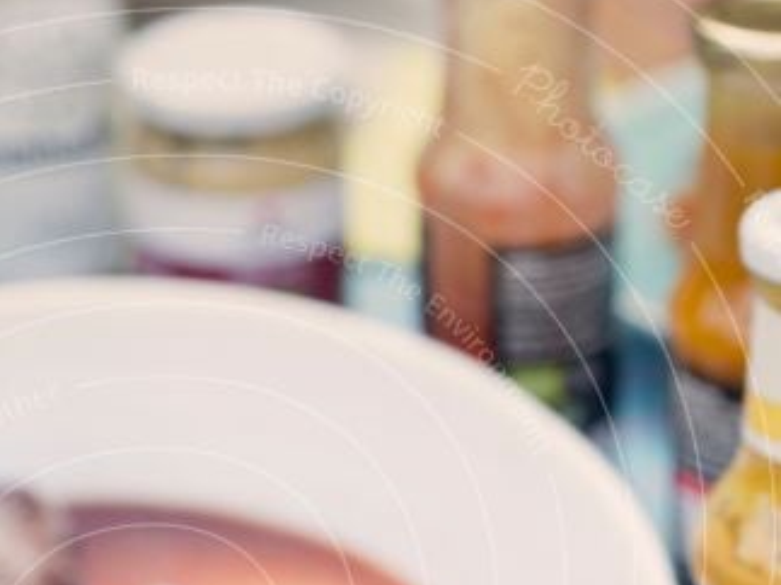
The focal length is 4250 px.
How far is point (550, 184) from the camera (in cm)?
131.1
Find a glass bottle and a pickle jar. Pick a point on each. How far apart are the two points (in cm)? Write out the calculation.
Glass bottle: at (521, 141), depth ≈ 131.3 cm
Pickle jar: at (235, 148), depth ≈ 135.2 cm
Gap in the image plane ≈ 8.7 cm
Depth gap = 135.2 - 131.3 = 3.9 cm
Total distance = √(gap in the image plane² + depth gap²) = √(8.7² + 3.9²) = 9.5 cm
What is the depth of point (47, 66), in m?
1.403
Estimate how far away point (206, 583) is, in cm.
129.9
